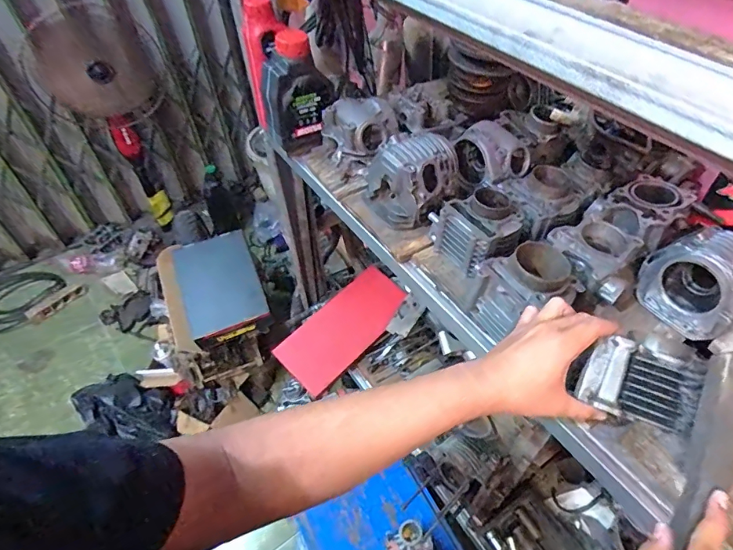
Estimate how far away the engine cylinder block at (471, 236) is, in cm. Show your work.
Edge pixels: (436, 251), (516, 205)
Real size ≈ 13.6 cm
Size in pixels = sqrt((516 - 436)^2 + (251 - 205)^2) = 92 px
Focal length ≈ 450 px
Distance from the camera = focal length * real size / size in pixels = 450 * 13.6 / 92 = 66.5 cm
